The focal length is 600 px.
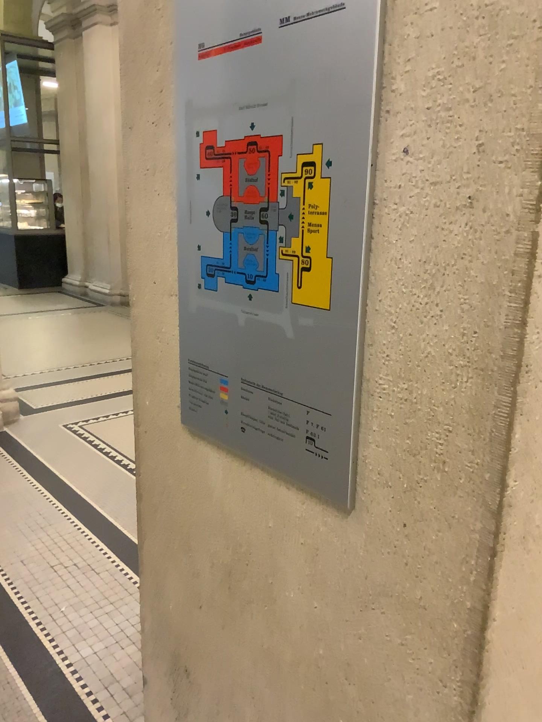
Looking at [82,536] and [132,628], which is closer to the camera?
[132,628]

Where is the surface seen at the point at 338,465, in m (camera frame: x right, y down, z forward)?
(0.09, 0.15, 0.83)

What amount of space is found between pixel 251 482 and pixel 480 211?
0.58m

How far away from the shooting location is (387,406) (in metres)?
0.76

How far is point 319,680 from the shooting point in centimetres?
95

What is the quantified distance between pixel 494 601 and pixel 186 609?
0.73 meters

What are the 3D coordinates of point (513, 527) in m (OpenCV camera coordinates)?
(0.29, 0.21, 0.71)

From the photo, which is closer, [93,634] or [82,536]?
[93,634]

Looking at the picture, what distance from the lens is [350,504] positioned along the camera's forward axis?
33.0 inches

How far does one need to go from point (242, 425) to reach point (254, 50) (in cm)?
56

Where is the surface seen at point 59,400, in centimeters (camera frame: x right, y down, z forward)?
(-165, 37, 473)

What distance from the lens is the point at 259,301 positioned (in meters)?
0.90

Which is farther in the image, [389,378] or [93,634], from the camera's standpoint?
[93,634]

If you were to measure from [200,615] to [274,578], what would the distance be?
0.30 meters

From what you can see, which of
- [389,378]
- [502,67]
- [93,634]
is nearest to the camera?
[502,67]

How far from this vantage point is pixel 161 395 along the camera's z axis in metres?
1.20

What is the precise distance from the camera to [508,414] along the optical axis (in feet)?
2.12

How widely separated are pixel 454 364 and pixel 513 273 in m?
0.12

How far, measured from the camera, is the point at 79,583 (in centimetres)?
253

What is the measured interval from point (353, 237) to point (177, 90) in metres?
0.45

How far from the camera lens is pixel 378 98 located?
699 millimetres

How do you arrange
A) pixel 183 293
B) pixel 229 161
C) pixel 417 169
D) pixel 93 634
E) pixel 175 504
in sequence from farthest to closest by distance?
pixel 93 634, pixel 175 504, pixel 183 293, pixel 229 161, pixel 417 169

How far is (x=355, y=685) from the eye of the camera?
34.8 inches
